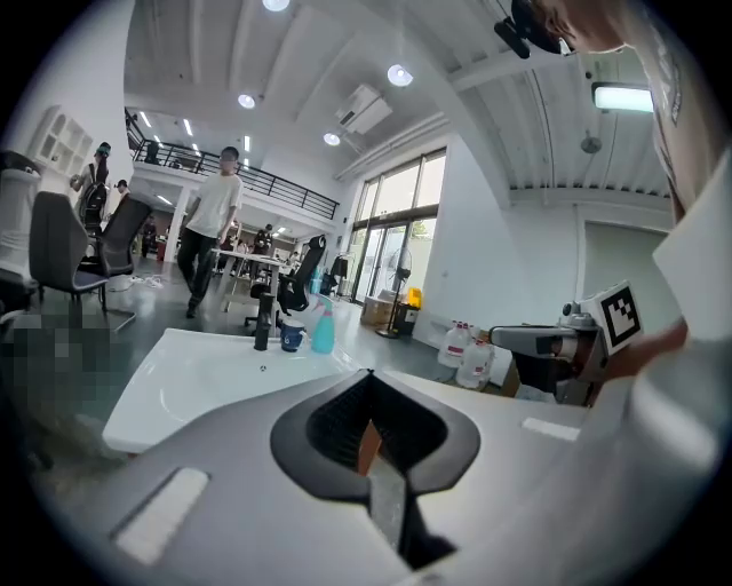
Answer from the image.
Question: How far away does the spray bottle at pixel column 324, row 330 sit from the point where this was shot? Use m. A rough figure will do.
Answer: 0.59 m

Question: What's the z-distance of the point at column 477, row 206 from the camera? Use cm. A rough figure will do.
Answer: 246 cm

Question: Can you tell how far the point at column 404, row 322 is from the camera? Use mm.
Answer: 2920 mm

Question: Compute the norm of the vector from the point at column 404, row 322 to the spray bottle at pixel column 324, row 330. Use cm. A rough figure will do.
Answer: 249 cm

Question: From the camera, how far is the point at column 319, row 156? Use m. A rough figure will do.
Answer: 5.48 m

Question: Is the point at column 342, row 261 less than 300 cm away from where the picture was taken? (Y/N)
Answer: N

